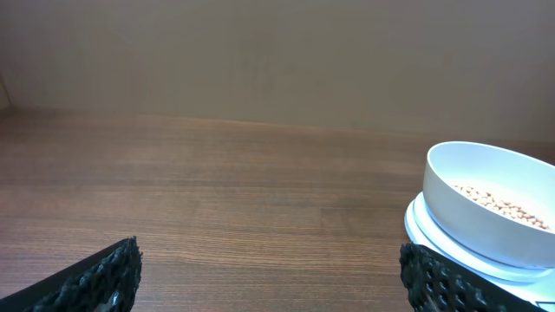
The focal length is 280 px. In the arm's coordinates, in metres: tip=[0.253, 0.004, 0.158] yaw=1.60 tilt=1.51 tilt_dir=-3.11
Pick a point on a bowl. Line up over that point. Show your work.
Bowl: pixel (482, 165)
Going straight down, the gripper lands: below the image
Error right in the image ≈ 0.274 m
Error up in the image ≈ 0.246 m
Image right, in the arm's axes = (cos(yaw), sin(yaw)) = (cos(1.60), sin(1.60)) = (-0.029, 1.000)
Image up, in the arm's axes = (-sin(yaw), cos(yaw)) = (-1.000, -0.029)
Move = error right × image right + error up × image up = 0.274 × (-0.029, 1.000) + 0.246 × (-1.000, -0.029) = (-0.254, 0.267) m
Goal = tip + move = (0.253, 0.004) + (-0.254, 0.267) = (-0.001, 0.271) m
Length of the move = √((-0.254)² + 0.267²) = 0.369 m
Lined up before moving (within 0.02 m)? 0.369 ≥ 0.02, so no
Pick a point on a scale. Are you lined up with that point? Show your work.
Scale: pixel (529, 282)
Going straight down, the gripper lands: below the image
Error right in the image ≈ 0.256 m
Error up in the image ≈ 0.111 m
Image right, in the arm's axes = (cos(yaw), sin(yaw)) = (cos(1.60), sin(1.60)) = (-0.029, 1.000)
Image up, in the arm's axes = (-sin(yaw), cos(yaw)) = (-1.000, -0.029)
Move = error right × image right + error up × image up = 0.256 × (-0.029, 1.000) + 0.111 × (-1.000, -0.029) = (-0.118, 0.253) m
Goal = tip + move = (0.253, 0.004) + (-0.118, 0.253) = (0.135, 0.257) m
Length of the move = √((-0.118)² + 0.253²) = 0.279 m
Lined up (within 0.02 m)? 0.279 ≥ 0.02, so no
